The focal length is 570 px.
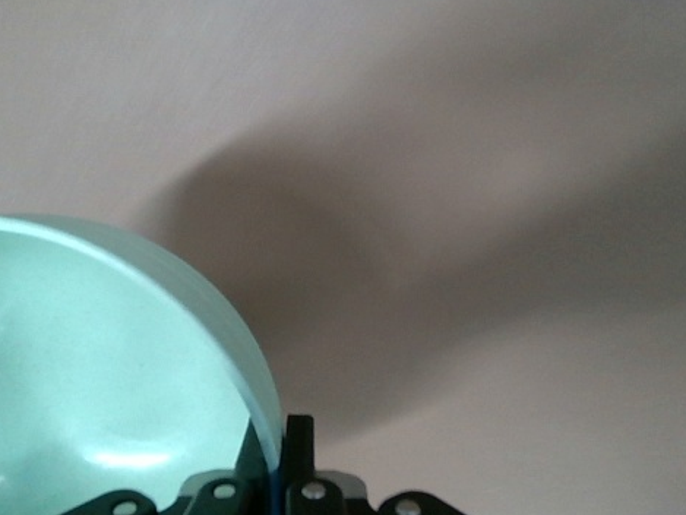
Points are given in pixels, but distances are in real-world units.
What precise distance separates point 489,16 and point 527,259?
92 millimetres

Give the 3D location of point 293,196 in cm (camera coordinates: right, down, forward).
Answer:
(-2.0, -2.5, 22.9)

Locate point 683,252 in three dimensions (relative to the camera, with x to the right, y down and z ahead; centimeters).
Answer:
(12.7, -0.2, 21.5)

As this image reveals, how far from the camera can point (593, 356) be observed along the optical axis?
23.6 cm

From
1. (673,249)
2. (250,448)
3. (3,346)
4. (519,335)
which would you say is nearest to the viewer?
(250,448)

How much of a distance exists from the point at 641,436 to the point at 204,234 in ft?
0.68

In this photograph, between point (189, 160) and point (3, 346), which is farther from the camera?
point (189, 160)

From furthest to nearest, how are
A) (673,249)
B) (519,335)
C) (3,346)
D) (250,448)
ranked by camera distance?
(519,335)
(673,249)
(3,346)
(250,448)

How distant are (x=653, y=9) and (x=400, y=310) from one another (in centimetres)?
14.1

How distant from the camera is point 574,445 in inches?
9.95

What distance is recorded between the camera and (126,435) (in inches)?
7.86

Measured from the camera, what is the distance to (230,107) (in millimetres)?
219

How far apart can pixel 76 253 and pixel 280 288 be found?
92 mm

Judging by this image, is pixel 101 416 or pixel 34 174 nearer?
pixel 101 416

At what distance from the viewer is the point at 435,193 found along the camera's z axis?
0.723 feet

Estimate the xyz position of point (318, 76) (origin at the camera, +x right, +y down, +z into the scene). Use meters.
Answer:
(-0.009, -0.068, 0.210)

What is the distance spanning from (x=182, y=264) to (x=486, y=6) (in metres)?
0.13

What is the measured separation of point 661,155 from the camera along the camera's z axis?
0.20m

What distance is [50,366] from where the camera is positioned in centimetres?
19.1

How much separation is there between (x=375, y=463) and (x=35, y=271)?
0.575ft

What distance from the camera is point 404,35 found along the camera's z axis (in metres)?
0.20

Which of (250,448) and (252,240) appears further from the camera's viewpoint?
(252,240)

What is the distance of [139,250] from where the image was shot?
0.478ft
